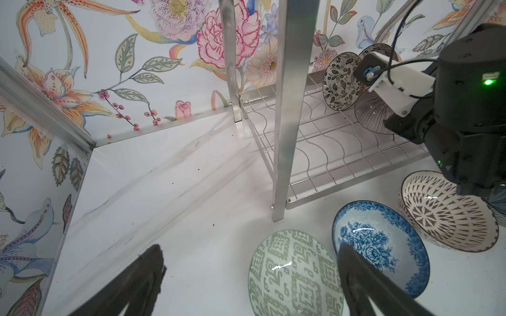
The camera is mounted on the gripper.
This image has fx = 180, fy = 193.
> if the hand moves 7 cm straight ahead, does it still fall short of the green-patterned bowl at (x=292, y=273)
Yes.
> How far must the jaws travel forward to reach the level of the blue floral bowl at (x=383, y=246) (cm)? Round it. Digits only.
12
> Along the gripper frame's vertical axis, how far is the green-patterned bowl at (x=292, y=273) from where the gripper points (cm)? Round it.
down by 20
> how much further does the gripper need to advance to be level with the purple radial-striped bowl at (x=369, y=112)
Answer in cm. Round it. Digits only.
30
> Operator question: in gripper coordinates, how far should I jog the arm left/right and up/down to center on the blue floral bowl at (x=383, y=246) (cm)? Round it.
right by 21, then down by 16
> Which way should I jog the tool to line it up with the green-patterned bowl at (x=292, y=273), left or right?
right
